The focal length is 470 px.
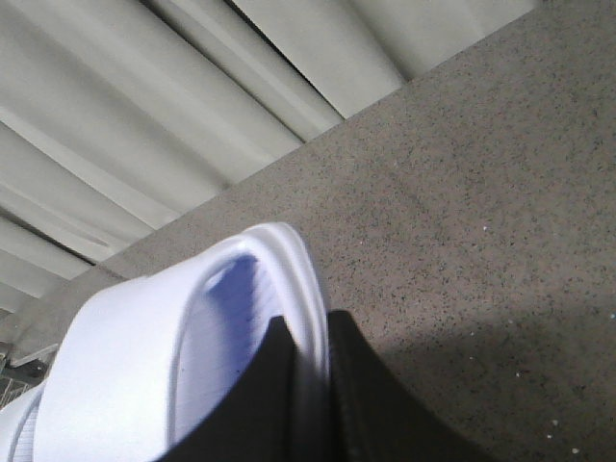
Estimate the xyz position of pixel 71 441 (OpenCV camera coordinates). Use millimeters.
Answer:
(-73, 67, 144)

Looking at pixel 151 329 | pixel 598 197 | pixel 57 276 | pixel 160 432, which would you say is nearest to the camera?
pixel 160 432

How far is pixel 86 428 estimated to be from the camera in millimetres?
143

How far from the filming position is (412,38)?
0.564m

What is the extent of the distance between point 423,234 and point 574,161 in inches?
5.20

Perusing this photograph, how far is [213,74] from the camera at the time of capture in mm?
625

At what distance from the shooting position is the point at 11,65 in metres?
0.632

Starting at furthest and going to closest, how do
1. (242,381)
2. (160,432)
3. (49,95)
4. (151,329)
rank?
1. (49,95)
2. (151,329)
3. (160,432)
4. (242,381)

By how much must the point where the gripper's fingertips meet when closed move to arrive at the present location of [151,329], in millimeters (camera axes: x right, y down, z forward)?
(-51, 2, 31)

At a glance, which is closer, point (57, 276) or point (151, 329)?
point (151, 329)

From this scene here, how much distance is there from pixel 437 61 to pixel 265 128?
25.0 cm

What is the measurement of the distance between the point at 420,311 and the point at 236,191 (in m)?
0.439

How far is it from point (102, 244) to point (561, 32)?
34.11 inches

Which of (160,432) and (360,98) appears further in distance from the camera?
(360,98)

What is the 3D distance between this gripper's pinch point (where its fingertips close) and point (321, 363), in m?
0.024

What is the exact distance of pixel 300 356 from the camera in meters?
0.093

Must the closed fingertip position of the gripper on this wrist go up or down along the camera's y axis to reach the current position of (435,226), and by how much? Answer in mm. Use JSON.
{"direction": "up", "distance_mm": 27}

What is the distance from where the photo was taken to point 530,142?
0.404 metres

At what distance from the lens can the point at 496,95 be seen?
1.526 feet

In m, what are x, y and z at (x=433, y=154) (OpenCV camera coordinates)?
(0.124, -0.068, 0.480)

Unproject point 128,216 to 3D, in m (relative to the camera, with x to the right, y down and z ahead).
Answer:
(-0.342, -0.009, 0.884)

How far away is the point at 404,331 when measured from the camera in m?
0.383

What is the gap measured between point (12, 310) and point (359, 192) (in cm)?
114.1

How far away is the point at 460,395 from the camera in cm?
32.4

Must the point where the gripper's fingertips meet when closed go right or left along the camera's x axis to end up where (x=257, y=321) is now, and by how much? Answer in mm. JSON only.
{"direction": "left", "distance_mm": 19}

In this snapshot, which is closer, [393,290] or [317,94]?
[393,290]

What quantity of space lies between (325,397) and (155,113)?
702mm
